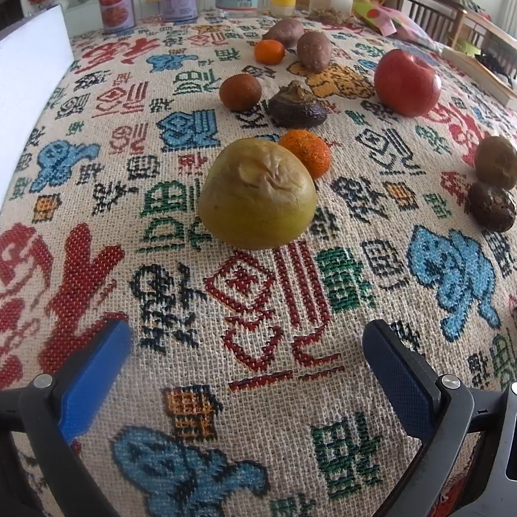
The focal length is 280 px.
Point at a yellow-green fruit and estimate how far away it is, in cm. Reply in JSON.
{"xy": [259, 196], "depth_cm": 10.3}
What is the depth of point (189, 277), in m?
0.128
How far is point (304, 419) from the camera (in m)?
0.095
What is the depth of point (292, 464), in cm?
8.4
